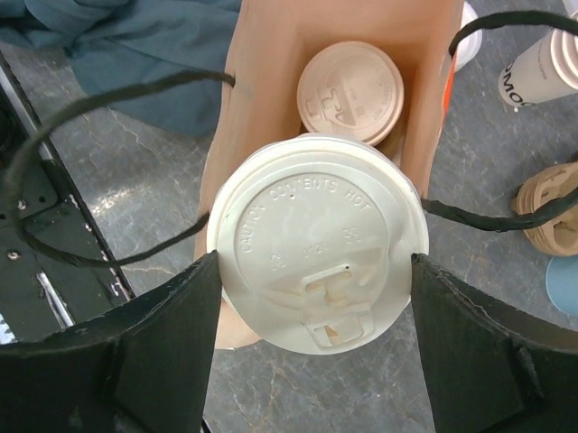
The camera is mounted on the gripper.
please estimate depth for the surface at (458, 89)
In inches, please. 20.1 inches
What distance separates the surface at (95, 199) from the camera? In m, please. 0.446 meters
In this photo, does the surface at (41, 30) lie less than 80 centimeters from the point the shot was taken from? Yes
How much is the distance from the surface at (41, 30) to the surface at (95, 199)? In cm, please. 17.2 centimeters
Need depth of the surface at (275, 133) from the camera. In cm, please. 29.3 centimeters
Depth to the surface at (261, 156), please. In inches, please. 5.5 inches
